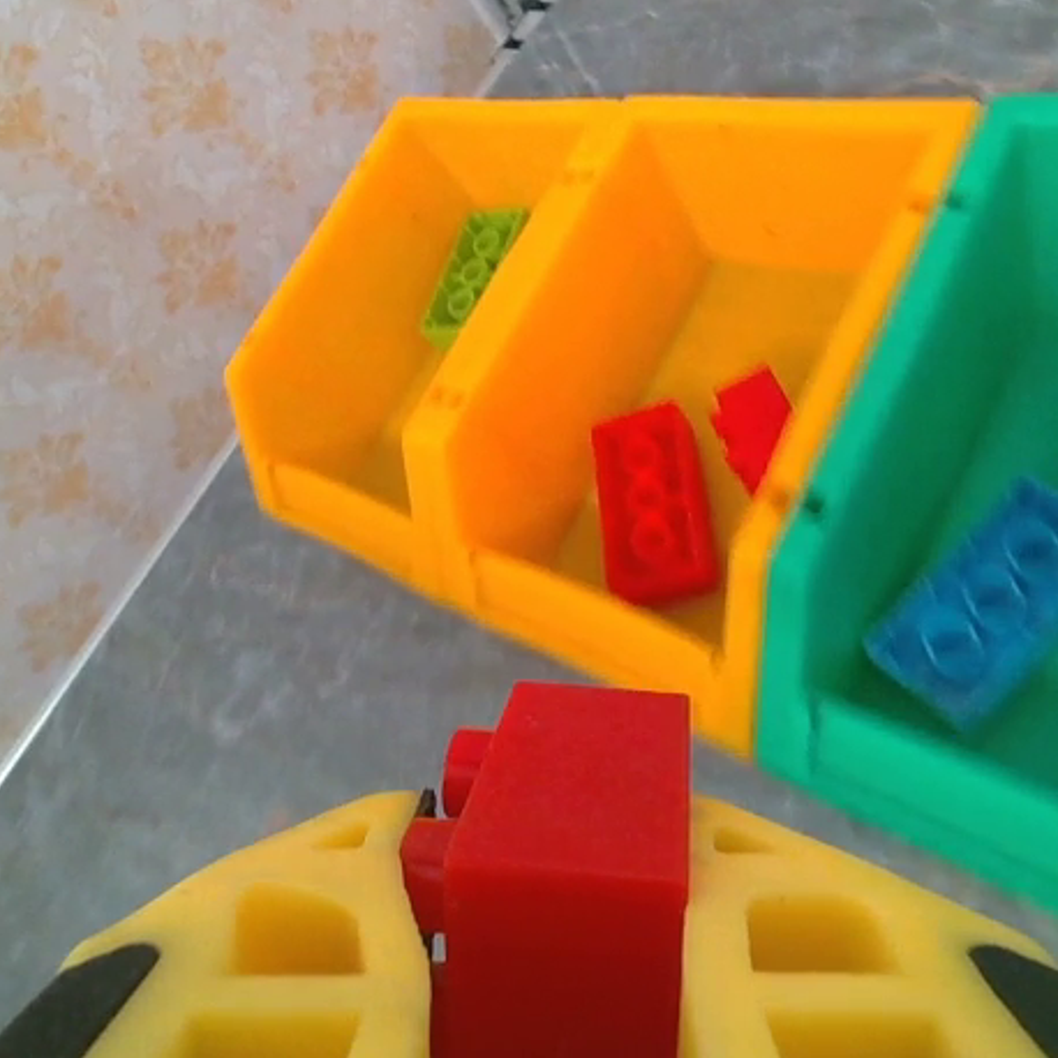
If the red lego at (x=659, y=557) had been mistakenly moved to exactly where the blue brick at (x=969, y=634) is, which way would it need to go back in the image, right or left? Left.
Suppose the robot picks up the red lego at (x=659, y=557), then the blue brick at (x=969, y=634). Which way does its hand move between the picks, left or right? Right.
